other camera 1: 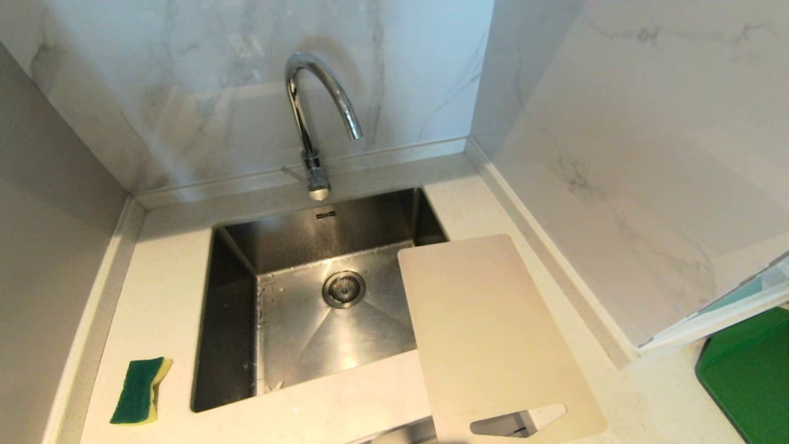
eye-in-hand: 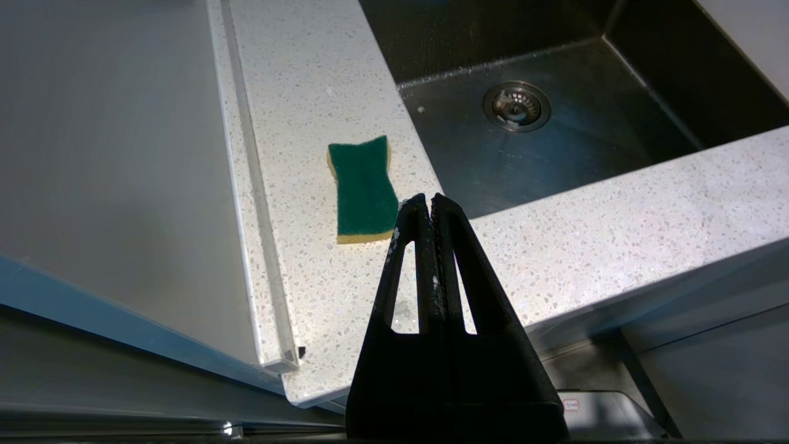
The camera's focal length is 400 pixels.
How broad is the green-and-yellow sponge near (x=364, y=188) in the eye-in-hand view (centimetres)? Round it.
roughly 5 cm
